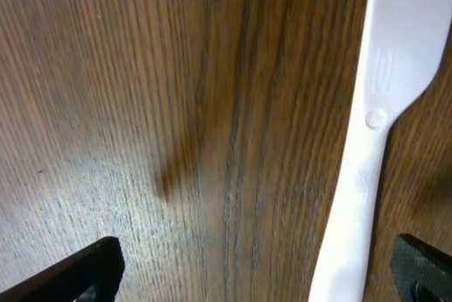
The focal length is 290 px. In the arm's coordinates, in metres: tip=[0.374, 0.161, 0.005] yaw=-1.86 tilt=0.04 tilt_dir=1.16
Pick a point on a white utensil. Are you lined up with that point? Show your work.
White utensil: at (409, 16)
Where the gripper would land: (258, 220)
Error right in the image ≈ 0.040 m
Error up in the image ≈ 0.070 m
Image right, in the arm's axes = (cos(yaw), sin(yaw)) = (cos(-1.86), sin(-1.86)) = (-0.285, -0.958)
Image up, in the arm's axes = (-sin(yaw), cos(yaw)) = (0.958, -0.285)
Move = error right * image right + error up * image up = 0.040 * (-0.285, -0.958) + 0.070 * (0.958, -0.285) = (0.056, -0.058) m
Target = tip + move = (0.374, 0.161) + (0.056, -0.058) = (0.430, 0.103) m
Distance to move = sqrt(0.056^2 + (-0.058)^2) = 0.081 m
Lined up (within 0.02 m)? 0.081 >= 0.02, so no
